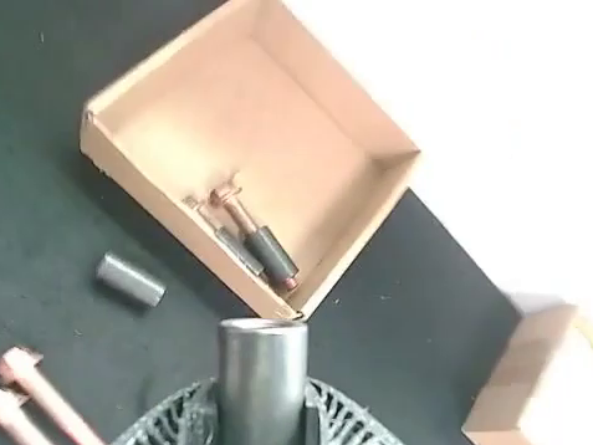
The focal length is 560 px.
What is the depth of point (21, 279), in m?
0.30
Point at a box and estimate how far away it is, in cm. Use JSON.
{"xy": [244, 98], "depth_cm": 36.1}
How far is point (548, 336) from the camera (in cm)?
40.5
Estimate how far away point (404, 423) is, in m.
0.38
